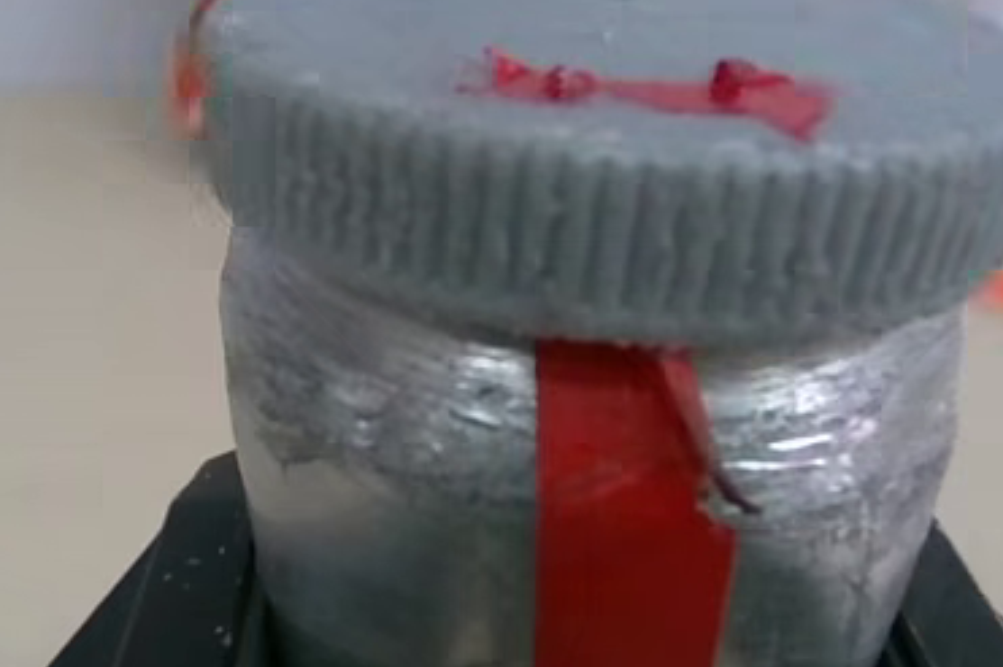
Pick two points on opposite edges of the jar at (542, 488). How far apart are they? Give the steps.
Physical size ≈ 4.0 cm
Edges: (247, 488), (936, 488)
Size in pixels = 936 - 247 = 689 px
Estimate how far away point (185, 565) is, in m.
0.069
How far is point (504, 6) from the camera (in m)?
0.066
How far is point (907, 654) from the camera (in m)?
0.066
